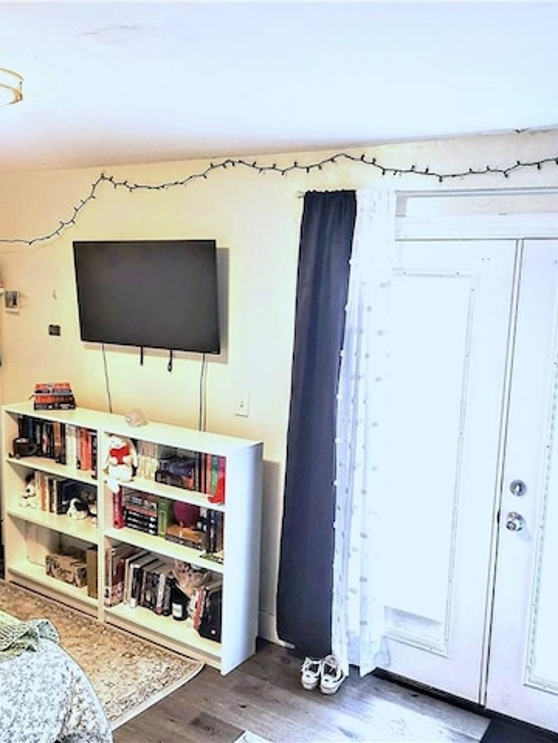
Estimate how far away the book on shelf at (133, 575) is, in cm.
371.5
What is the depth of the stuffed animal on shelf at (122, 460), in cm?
364.3
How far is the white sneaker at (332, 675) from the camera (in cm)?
322.7
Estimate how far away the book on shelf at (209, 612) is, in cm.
339.8
